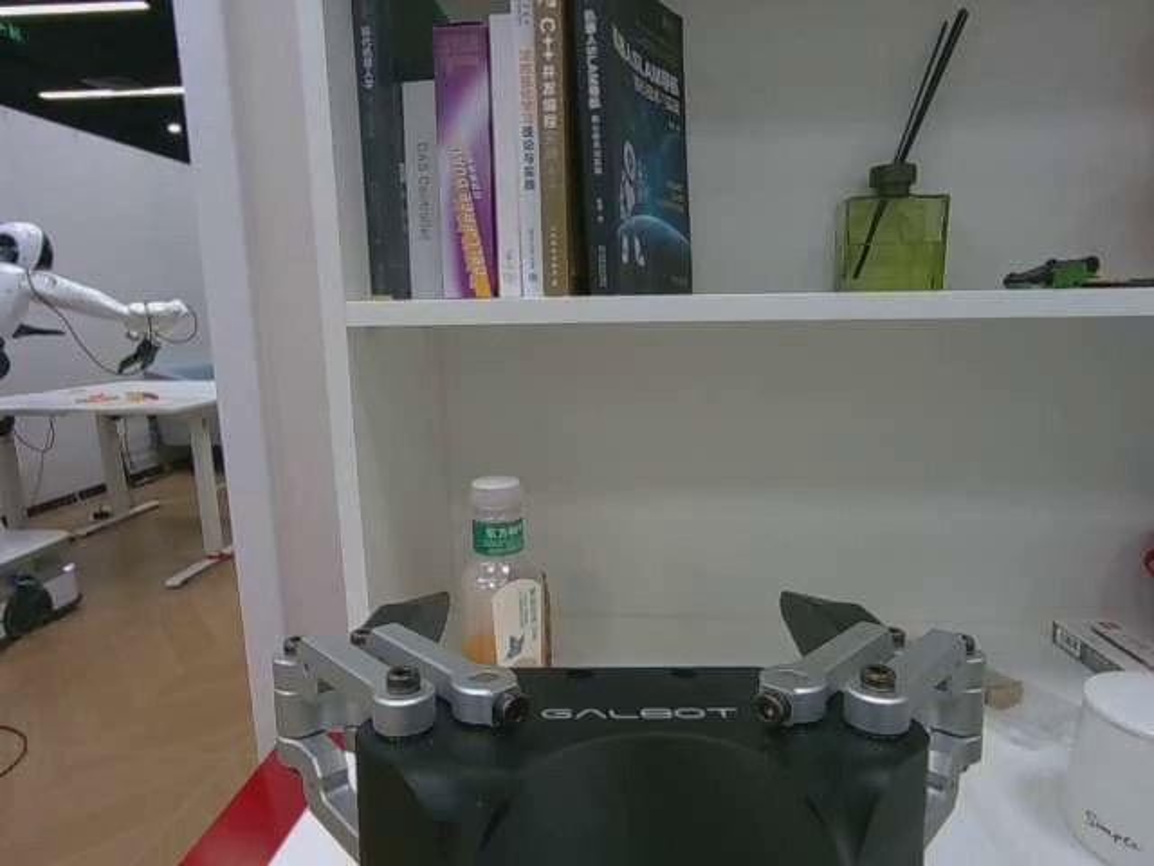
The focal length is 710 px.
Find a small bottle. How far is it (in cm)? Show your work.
Location: (904, 257)
Opposite edges: (841, 227), (947, 227)
Apparent size = 947 - 841 = 106 px
True size: about 9.4 cm
Depth = focal length * true size / apparent size = 710 * 9.4 / 106 = 63.0 cm
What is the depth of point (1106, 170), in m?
0.656
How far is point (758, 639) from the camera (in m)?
0.727
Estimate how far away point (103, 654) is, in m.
2.338
